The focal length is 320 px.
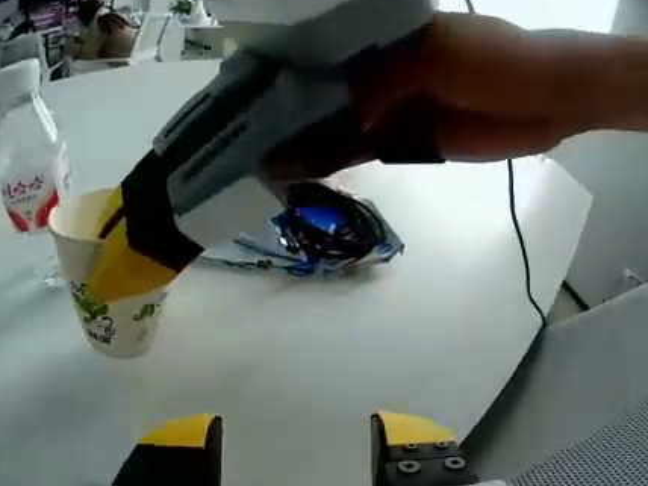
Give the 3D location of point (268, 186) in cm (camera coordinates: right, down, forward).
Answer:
(-1.5, -1.6, 8.7)

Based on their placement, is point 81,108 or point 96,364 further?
point 81,108

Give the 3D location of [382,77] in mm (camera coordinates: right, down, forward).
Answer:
(18, -50, 85)

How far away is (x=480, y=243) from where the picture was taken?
1.336 feet

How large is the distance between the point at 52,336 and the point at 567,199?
4.318ft

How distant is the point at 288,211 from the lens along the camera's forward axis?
0.264 meters

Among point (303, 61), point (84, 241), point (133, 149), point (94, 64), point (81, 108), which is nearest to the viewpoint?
point (303, 61)

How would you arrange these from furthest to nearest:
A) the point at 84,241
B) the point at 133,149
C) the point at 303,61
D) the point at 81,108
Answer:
1. the point at 81,108
2. the point at 133,149
3. the point at 84,241
4. the point at 303,61

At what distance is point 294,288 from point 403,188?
274 millimetres

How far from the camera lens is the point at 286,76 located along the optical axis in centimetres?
8.9

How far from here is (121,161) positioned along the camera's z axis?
1.117 ft

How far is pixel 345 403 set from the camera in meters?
0.193

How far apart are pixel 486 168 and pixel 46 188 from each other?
828 mm

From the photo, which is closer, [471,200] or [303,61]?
[303,61]

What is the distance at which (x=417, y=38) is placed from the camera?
81mm

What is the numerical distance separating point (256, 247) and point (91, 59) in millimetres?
2526

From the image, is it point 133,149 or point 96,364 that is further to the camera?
point 133,149

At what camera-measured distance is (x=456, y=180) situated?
0.559 meters

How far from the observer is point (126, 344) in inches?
5.58

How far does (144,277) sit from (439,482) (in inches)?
4.62

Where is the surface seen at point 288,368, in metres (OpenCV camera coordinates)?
(-0.023, 0.084, 0.201)

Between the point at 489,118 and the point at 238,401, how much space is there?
0.654 feet

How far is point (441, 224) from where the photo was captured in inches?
16.16
